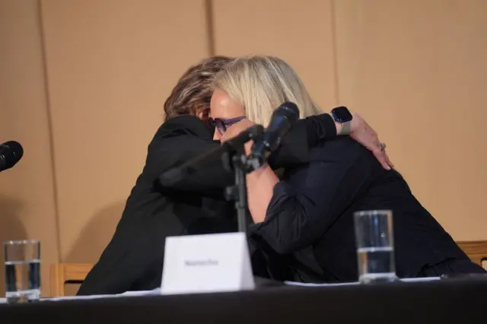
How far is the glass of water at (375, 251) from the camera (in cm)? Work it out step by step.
Endpoints: (373, 210), (379, 282)
Physical size ≈ 13.5 cm
Apparent size = √((379 - 373)² + (282 - 210)²) = 72 px
Focal length ≈ 3490 px
Distance = focal length · physical size / apparent size = 3490 · 13.5 / 72 = 654.4 cm
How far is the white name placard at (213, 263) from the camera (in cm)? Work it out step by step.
Endpoints: (163, 265), (250, 261)
Physical size ≈ 16.0 cm
Apparent size = √((250 - 163)² + (265 - 261)²) = 87 px
Distance = focal length · physical size / apparent size = 3490 · 16.0 / 87 = 641.8 cm
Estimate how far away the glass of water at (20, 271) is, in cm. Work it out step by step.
Endpoints: (21, 239), (23, 301)
Physical size ≈ 11.7 cm
Apparent size = √((23 - 21)² + (301 - 239)²) = 62 px
Distance = focal length · physical size / apparent size = 3490 · 11.7 / 62 = 658.6 cm
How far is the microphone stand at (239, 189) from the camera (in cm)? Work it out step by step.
Endpoints: (256, 124), (239, 231)
Physical size ≈ 20.3 cm
Apparent size = √((256 - 239)² + (231 - 124)²) = 108 px
Distance = focal length · physical size / apparent size = 3490 · 20.3 / 108 = 656.0 cm
